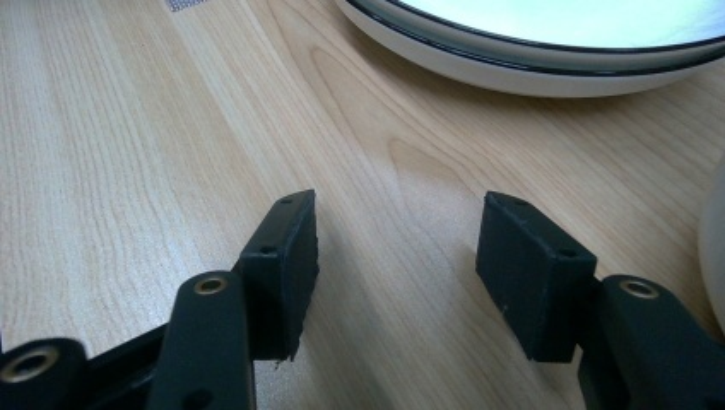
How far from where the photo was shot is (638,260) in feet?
0.360

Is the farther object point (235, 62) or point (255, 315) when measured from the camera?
point (235, 62)

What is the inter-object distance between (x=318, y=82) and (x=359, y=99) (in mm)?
19

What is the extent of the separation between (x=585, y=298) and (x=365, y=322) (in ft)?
0.178

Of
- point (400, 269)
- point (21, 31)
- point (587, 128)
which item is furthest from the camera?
point (21, 31)

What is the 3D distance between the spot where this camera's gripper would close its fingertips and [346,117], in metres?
0.051

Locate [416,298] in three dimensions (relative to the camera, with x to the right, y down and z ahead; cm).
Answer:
(1.6, 2.6, 10.4)

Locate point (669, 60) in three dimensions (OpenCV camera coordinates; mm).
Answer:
(85, -40, 101)

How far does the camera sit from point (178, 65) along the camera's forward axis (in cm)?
15.3

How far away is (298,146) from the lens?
0.132m

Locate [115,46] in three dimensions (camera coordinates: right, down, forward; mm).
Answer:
(-106, -68, 159)

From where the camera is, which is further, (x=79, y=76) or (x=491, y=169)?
(x=79, y=76)

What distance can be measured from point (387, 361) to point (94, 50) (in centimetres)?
17.3

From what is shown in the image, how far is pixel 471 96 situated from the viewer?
144 millimetres

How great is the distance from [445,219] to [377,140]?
38mm

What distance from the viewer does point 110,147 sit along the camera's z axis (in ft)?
0.432

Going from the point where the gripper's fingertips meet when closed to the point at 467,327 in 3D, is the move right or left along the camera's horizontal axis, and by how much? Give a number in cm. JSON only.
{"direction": "right", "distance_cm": 2.0}

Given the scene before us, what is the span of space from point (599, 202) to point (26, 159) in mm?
196

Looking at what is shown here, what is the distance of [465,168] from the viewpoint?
12.7 cm

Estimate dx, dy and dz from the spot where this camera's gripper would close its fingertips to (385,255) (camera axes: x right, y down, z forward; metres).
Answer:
(-0.002, 0.007, -0.002)

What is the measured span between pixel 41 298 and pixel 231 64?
0.343 feet

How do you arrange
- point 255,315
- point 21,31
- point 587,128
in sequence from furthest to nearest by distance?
1. point 21,31
2. point 587,128
3. point 255,315

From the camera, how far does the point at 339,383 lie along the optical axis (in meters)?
0.093

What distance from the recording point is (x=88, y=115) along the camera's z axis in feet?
0.457

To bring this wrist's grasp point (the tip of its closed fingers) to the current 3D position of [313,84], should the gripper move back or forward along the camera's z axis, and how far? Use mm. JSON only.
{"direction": "forward", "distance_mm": 34}

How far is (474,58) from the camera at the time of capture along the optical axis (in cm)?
10.6
